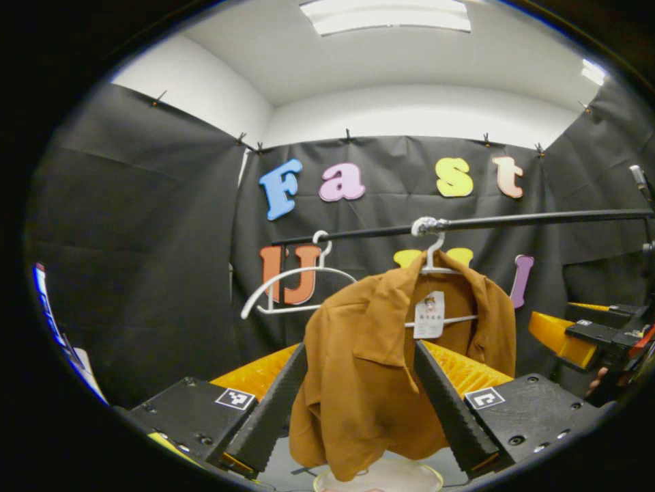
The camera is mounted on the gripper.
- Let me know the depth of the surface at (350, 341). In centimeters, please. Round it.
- Depth: 26 cm.
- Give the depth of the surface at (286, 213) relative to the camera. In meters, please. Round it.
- The depth is 0.99 m.
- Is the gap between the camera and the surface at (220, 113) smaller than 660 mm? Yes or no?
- No
